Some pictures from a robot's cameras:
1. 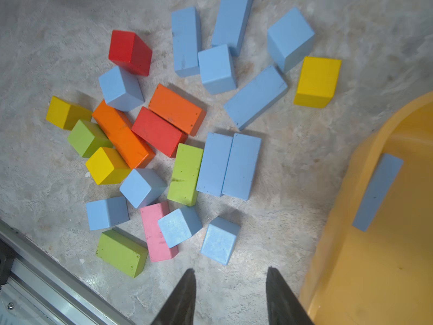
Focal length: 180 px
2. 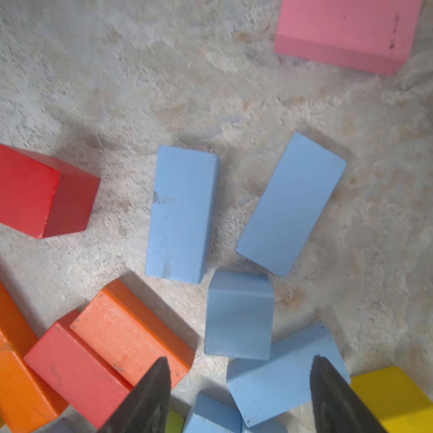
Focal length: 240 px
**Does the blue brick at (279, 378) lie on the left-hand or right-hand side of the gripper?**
right

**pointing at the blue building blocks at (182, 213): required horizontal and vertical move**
1.2 in to the left, then 1.6 in up

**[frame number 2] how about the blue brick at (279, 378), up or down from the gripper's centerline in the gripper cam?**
down

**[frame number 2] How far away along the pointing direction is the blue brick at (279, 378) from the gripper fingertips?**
0.8 in

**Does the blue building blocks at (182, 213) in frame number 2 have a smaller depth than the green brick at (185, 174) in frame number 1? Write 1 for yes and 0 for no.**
1

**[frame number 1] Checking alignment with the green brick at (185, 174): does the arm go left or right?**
left

